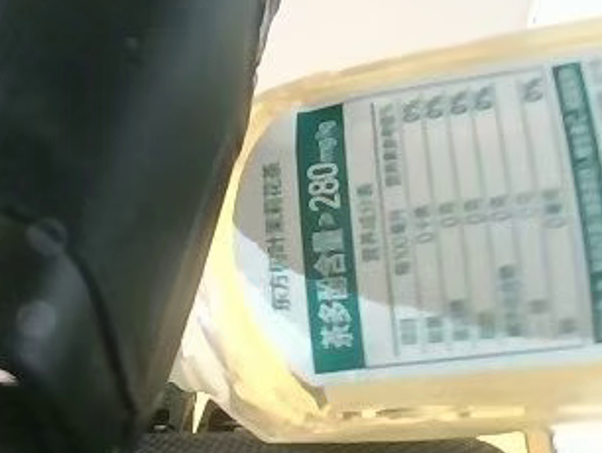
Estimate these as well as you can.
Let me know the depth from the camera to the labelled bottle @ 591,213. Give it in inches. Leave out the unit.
3.3
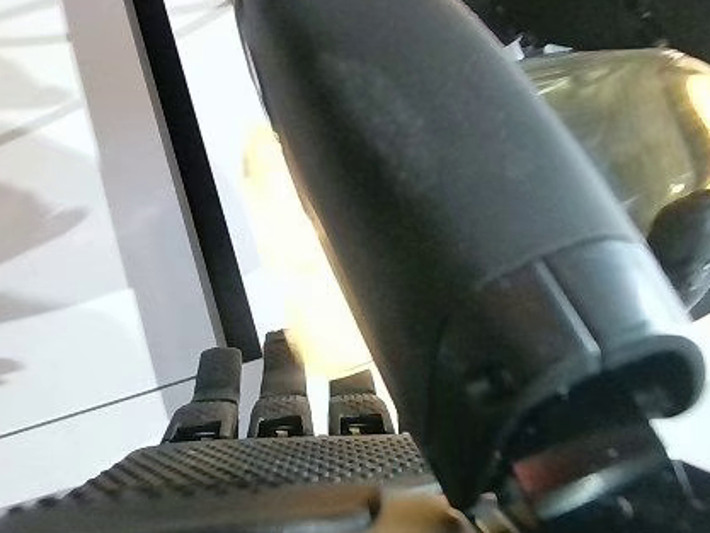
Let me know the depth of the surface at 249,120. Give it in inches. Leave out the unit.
11.4
